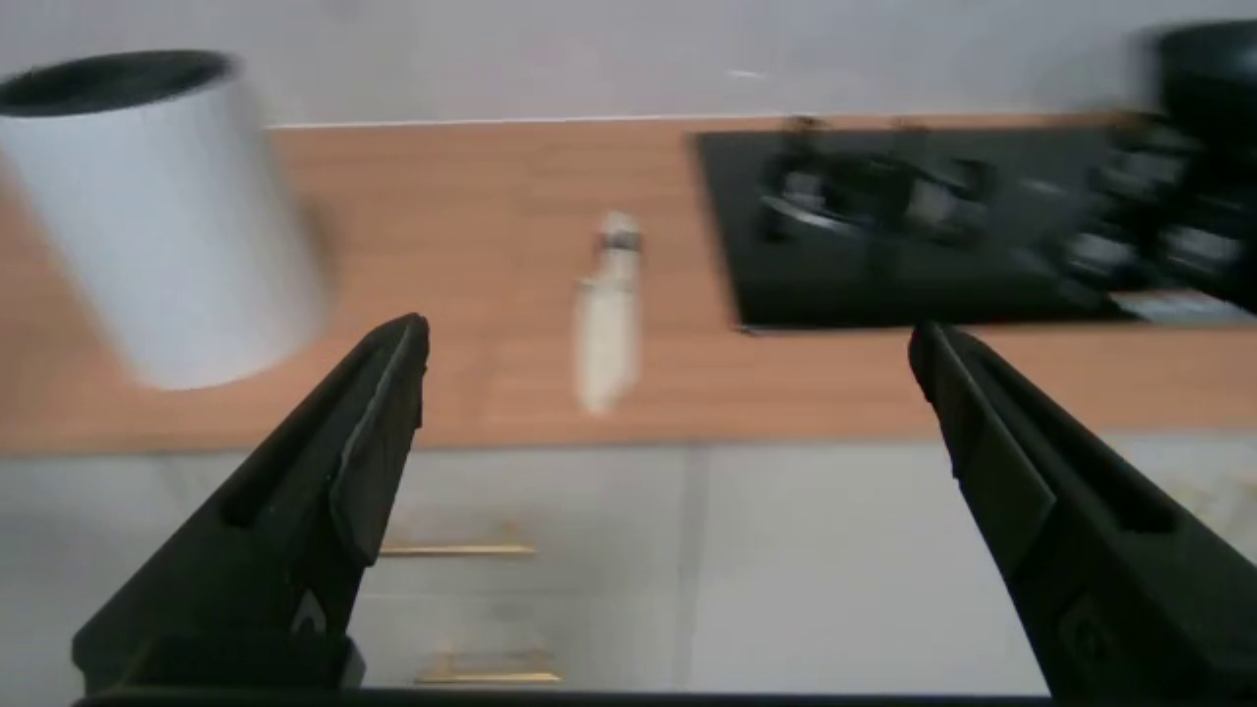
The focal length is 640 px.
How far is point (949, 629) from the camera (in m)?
0.683
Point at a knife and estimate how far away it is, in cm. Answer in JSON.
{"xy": [605, 338], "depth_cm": 47.5}
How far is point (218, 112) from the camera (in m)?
0.386
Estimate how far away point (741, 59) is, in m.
0.826
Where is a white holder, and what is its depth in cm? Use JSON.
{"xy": [167, 207], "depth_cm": 37.7}
